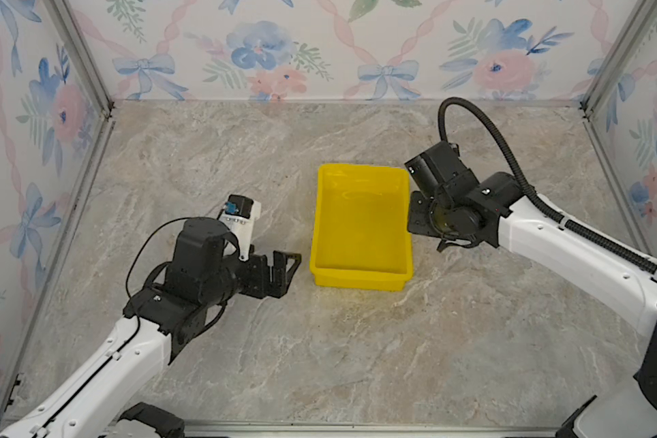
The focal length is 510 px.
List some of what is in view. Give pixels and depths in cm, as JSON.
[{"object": "yellow plastic bin", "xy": [361, 242], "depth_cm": 99.4}]
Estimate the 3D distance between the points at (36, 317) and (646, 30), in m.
1.33
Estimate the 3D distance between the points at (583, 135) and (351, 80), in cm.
54.8
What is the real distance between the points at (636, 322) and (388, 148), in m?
0.70
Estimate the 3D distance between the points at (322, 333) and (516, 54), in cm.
74.8
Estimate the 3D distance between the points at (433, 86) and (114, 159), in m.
0.76
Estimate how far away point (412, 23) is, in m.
1.09
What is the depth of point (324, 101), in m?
1.23
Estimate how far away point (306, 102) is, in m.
1.23
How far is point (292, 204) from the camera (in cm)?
105.2
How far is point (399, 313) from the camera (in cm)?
90.6
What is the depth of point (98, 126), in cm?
125.1
